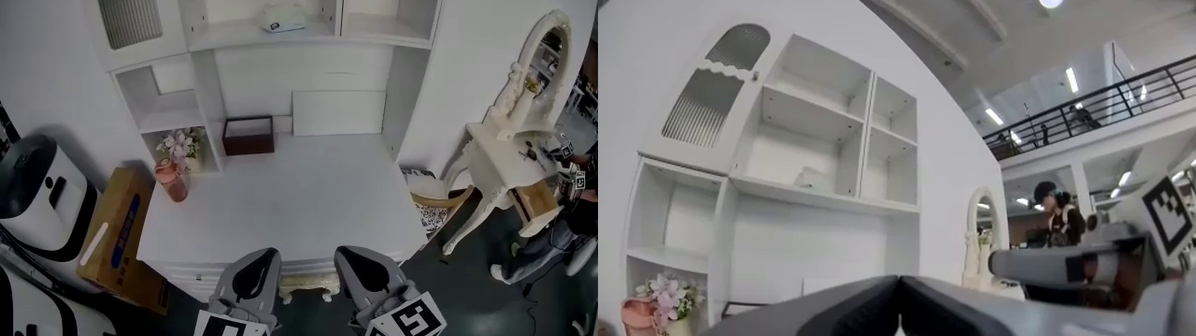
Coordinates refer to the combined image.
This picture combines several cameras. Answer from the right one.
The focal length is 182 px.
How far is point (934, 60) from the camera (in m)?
4.22
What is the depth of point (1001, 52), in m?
3.80
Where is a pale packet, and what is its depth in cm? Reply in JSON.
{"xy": [808, 178], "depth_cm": 57.7}
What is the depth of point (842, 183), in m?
0.75
